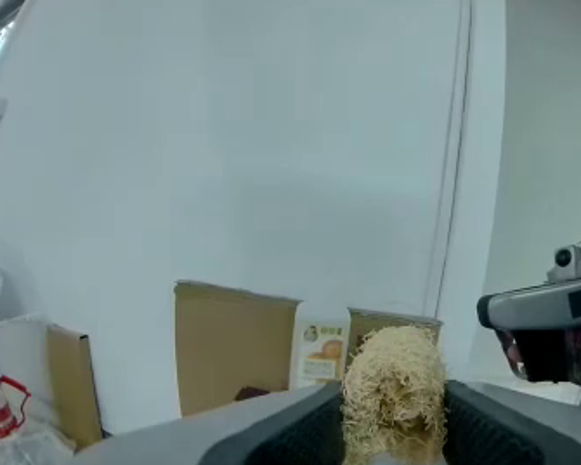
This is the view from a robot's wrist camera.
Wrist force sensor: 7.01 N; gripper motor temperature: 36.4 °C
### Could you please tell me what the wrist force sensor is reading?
7.01 N

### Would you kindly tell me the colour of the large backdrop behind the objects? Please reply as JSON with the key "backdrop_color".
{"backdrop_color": "white"}

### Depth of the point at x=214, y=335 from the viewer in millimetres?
618 mm

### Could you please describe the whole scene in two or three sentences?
A dark gripper at the bottom of the view is holding a tan, fibrous, shaggy object. Behind it are brown cardboard pieces and a white container with an orange picture on its label, in front of a large plain white surface. Part of a grey and black device is visible on the right, and something red is at the lower left.

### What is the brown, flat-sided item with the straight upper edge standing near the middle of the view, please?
A piece of cardboard or cardboard box

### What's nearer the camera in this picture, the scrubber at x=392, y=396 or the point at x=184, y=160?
the scrubber at x=392, y=396

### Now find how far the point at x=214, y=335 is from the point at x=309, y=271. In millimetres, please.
275 mm

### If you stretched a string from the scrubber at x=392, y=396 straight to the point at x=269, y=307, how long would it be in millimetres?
513 mm

